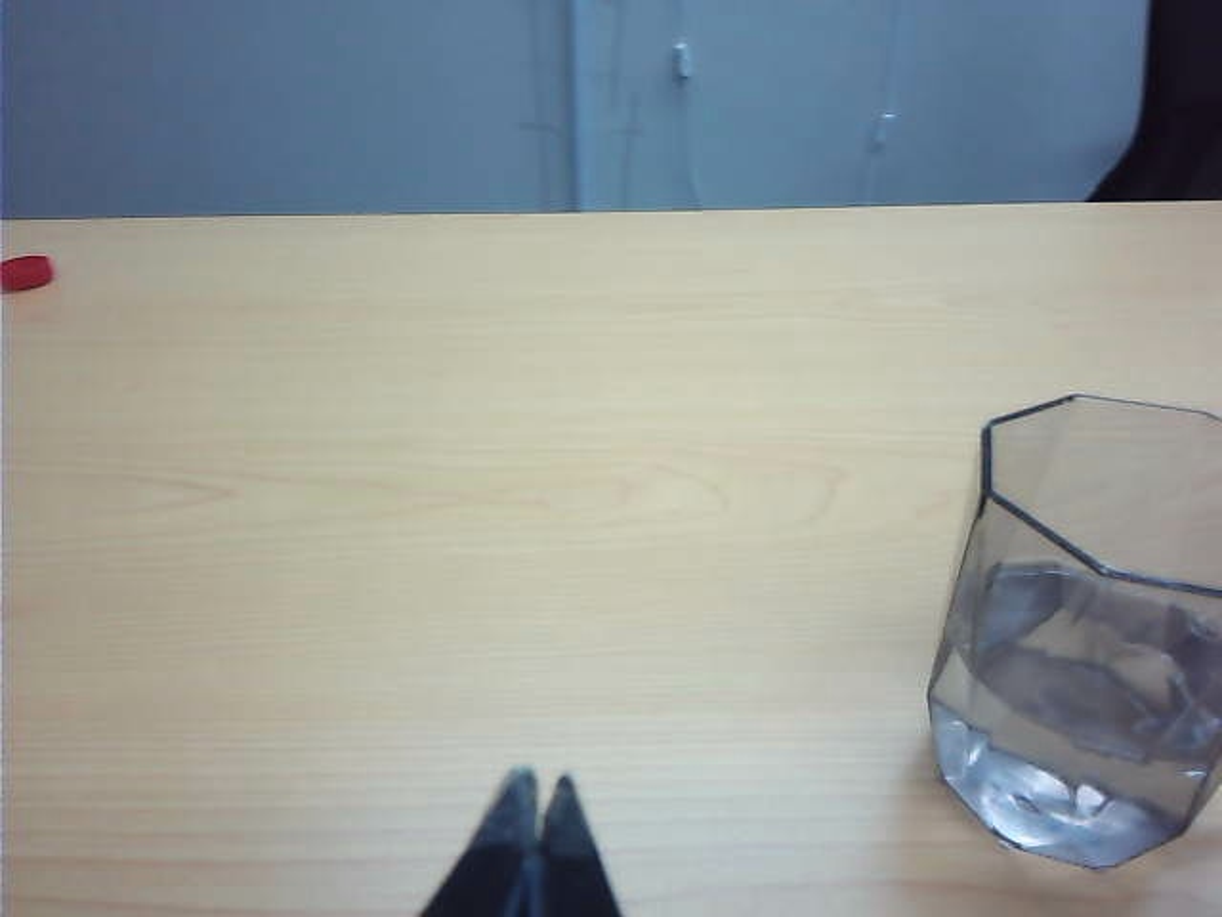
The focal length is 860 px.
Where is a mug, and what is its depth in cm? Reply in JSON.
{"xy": [1085, 633], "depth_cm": 18.5}
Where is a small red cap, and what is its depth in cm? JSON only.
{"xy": [25, 272], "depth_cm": 55.9}
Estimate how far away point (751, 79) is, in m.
1.692
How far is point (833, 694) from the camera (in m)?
0.278
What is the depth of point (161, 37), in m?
1.627
